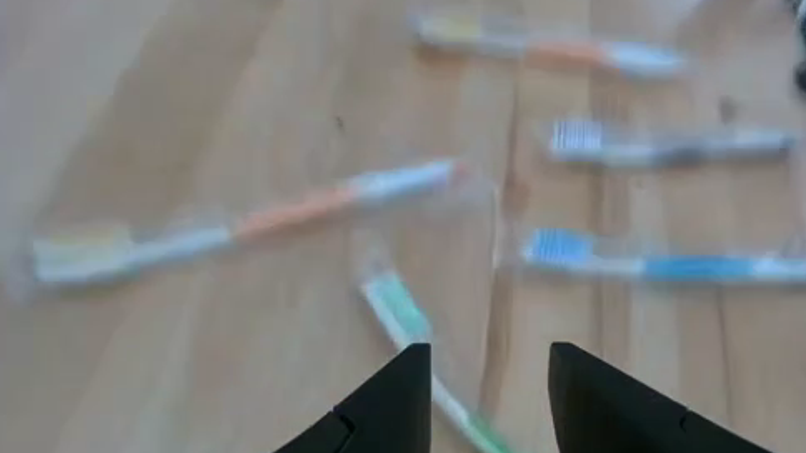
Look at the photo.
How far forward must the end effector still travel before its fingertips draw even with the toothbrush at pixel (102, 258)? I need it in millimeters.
approx. 85 mm
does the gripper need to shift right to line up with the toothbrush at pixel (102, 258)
no
